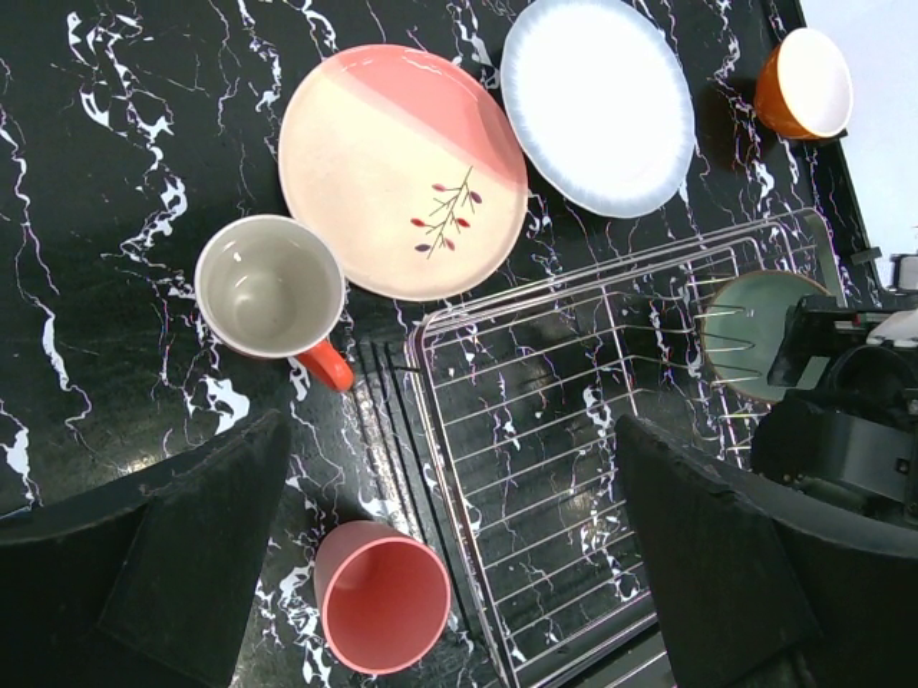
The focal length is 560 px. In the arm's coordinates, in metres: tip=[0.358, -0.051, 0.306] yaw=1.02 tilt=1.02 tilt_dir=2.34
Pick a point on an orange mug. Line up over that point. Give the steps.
Orange mug: pixel (270, 287)
Going straight down, the gripper lands at: (305, 412)
Error right in the image ≈ -0.031 m
Error up in the image ≈ 0.089 m
Image right, in the arm's axes = (cos(yaw), sin(yaw)) = (cos(1.02), sin(1.02)) = (0.523, 0.852)
Image up, in the arm's axes = (-sin(yaw), cos(yaw)) = (-0.852, 0.523)
Move = error right × image right + error up × image up = -0.031 × (0.523, 0.852) + 0.089 × (-0.852, 0.523) = (-0.092, 0.020) m
Target = tip + move = (0.358, -0.051) + (-0.092, 0.020) = (0.266, -0.031) m
Distance to move = √((-0.092)² + 0.020²) = 0.094 m
Already lined up (within 0.02 m)? 0.094 ≥ 0.02, so no
